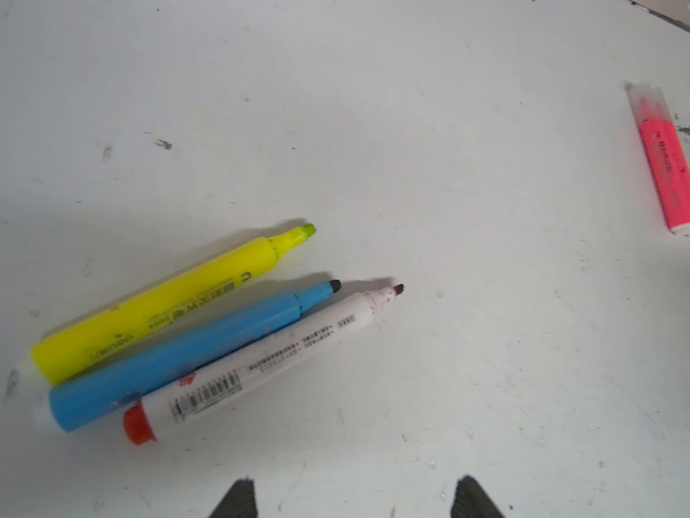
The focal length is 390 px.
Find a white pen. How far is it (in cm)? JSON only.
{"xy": [178, 403], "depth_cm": 14.1}
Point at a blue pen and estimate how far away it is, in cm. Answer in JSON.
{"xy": [76, 403], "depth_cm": 13.2}
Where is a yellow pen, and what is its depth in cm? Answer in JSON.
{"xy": [117, 327], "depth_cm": 14.3}
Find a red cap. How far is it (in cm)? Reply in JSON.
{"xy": [136, 424], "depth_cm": 13.6}
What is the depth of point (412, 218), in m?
0.224
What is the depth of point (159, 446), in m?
0.149
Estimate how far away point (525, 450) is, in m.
0.208
